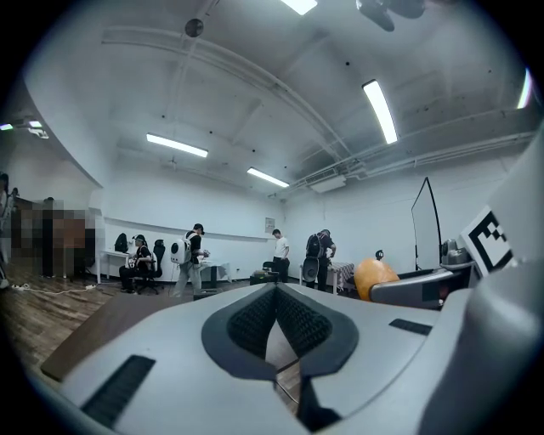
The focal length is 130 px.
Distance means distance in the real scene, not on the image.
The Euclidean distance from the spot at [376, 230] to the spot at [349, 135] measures 2.57 m.
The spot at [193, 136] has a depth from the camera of 2.58 m.
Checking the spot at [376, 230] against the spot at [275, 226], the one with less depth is the spot at [376, 230].
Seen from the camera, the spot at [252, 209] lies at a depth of 4.91 m.
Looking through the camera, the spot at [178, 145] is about 2.04 m away.
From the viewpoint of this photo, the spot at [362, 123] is 2.16 m away.
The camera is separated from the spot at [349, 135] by 2.57 m.
